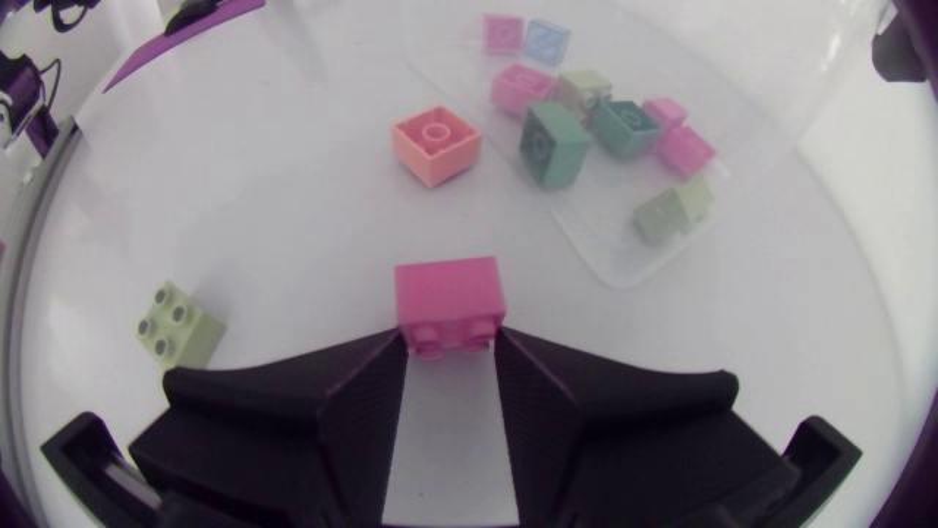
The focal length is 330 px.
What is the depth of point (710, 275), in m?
0.145
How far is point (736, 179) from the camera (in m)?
0.194
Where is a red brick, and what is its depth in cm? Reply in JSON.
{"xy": [437, 154], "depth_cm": 14.2}
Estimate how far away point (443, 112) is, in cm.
16.1
